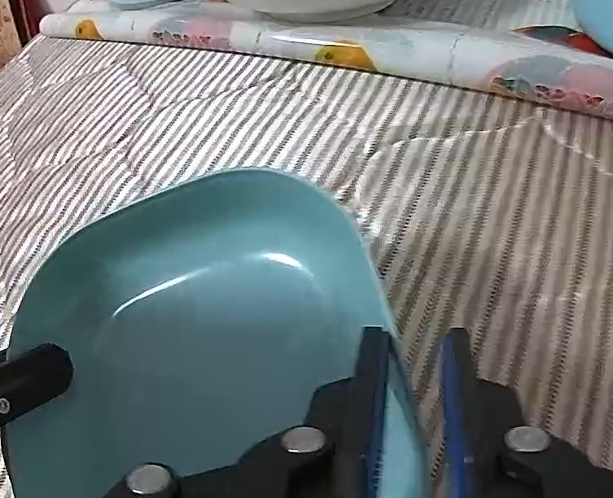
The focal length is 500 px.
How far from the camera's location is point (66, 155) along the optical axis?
0.993ft

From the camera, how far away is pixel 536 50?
0.752 ft

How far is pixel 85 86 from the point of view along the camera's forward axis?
34.5cm

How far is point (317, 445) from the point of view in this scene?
7.8cm

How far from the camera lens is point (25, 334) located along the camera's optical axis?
6.64 inches

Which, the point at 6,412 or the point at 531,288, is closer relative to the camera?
the point at 6,412

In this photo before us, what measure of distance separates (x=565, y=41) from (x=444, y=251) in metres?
0.183

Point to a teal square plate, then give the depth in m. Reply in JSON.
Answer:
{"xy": [209, 311], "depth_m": 0.185}

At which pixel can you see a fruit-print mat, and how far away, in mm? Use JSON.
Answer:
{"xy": [445, 51], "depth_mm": 247}

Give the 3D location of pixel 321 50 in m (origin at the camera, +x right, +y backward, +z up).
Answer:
(0.006, -0.280, 0.116)

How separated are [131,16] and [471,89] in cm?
26.7

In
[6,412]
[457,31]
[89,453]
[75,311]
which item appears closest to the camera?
[6,412]

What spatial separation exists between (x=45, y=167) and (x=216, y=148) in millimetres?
130

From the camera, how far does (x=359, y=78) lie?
0.282m

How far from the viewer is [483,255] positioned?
0.666ft

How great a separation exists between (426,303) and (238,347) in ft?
0.250

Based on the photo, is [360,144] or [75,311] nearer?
[75,311]

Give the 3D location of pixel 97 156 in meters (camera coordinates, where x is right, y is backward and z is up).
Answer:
(-0.134, -0.294, 0.055)

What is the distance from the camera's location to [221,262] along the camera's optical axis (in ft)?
0.626
